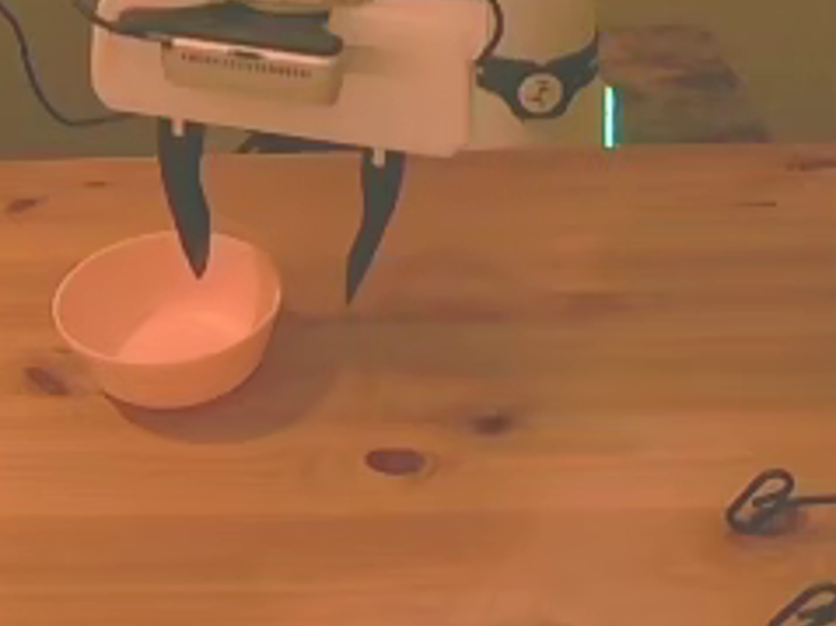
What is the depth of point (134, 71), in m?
0.715
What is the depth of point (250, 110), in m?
0.709
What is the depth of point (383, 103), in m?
0.690
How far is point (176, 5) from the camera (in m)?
0.685
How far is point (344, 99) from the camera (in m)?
0.694
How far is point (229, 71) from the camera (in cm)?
70.2
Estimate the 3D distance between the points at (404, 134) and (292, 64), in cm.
6.6
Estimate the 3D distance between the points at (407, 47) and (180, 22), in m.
0.117
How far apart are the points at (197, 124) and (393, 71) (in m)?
0.113
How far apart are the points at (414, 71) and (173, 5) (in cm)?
12.4
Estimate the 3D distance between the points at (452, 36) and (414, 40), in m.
0.019
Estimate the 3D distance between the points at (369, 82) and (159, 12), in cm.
11.2
